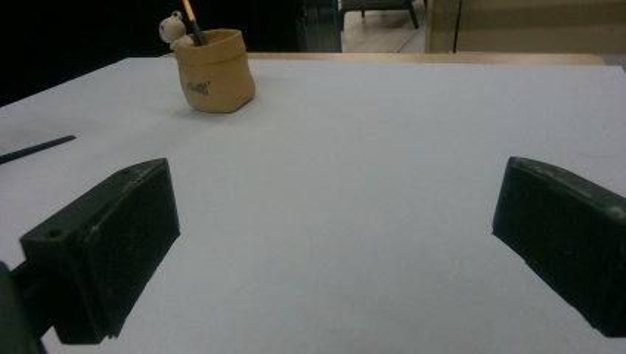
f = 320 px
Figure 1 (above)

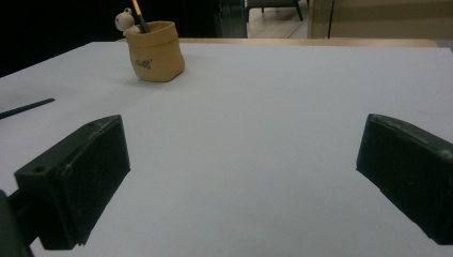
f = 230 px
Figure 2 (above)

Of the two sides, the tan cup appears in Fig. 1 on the left.
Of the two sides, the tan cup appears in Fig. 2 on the left.
